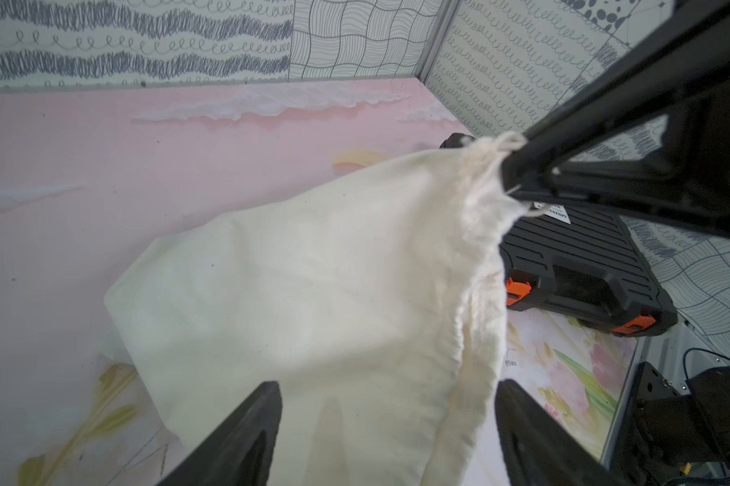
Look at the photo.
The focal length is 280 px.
Input: If we only count the gripper's forward direction, how far is the black ribbed hard case at (587, 263) from the fingertips?
[A] 11.0 inches [B] 2.7 inches [C] 5.4 inches
Output: [A] 11.0 inches
Input: How far left or right should I steer the arm to line up with the black ribbed hard case at (587, 263)?
[A] 11.4 inches right [B] 11.4 inches left
Output: [A] 11.4 inches right
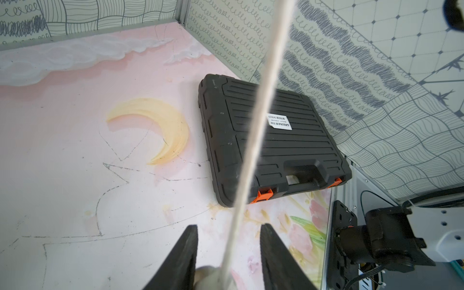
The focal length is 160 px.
Input: If we only count the gripper's forward direction, how far is the black ribbed hard case at (271, 140) from the fingertips?
[A] 15.1 inches [B] 9.9 inches [C] 6.4 inches [D] 4.2 inches
Output: [B] 9.9 inches
Input: How far left or right should I steer the arm to line up with the black ribbed hard case at (271, 140)?
[A] 3.6 inches left [B] 3.6 inches right
Output: [B] 3.6 inches right
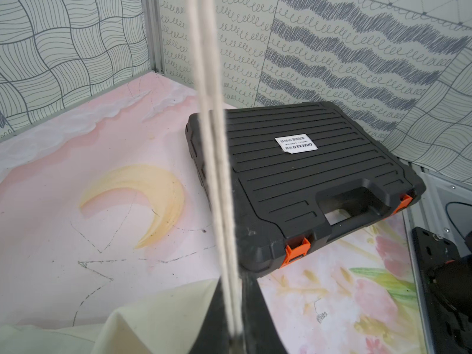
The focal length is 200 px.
Input: If we only count the gripper's forward direction, how far is the black ribbed hard plastic case at (311, 172) from the fingertips?
[A] 37.1 inches [B] 17.8 inches [C] 8.6 inches [D] 76.9 inches
Output: [C] 8.6 inches
Input: How far left or right should I steer the arm to line up with the black ribbed hard plastic case at (311, 172)?
[A] 4.6 inches left [B] 4.6 inches right
Output: [B] 4.6 inches right
